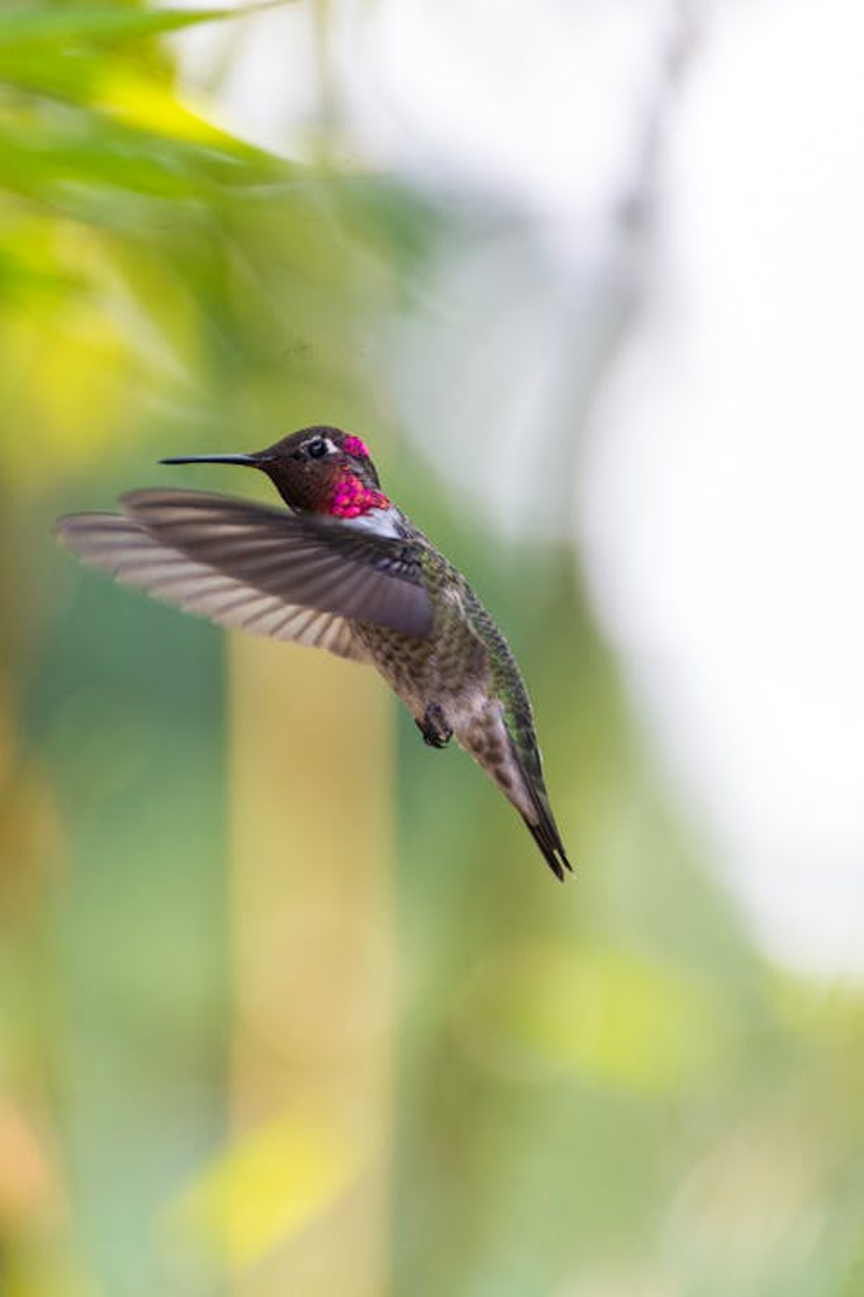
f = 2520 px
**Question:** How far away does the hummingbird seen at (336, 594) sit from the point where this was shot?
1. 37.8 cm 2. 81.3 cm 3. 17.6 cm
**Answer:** 1.

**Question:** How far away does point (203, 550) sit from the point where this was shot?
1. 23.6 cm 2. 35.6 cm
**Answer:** 2.

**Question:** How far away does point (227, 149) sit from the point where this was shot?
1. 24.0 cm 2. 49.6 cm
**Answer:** 2.

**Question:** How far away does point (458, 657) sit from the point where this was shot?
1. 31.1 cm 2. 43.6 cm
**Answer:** 2.

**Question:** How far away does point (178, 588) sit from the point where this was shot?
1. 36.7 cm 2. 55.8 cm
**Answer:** 1.

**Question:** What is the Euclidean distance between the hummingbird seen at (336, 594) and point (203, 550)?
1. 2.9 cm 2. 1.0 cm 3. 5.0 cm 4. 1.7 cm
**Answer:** 1.

